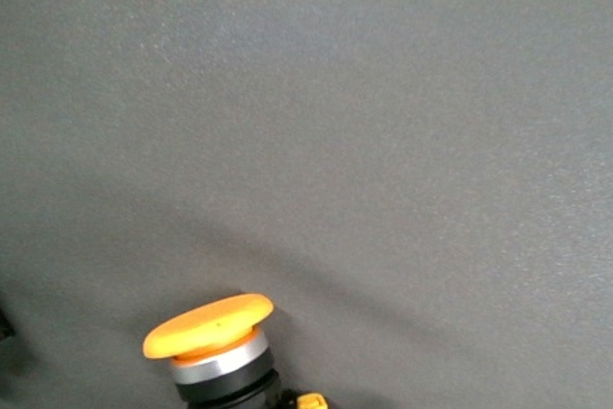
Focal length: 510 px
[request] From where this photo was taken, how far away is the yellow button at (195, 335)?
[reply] About 14.1 cm.
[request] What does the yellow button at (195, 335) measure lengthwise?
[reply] About 3.9 cm.
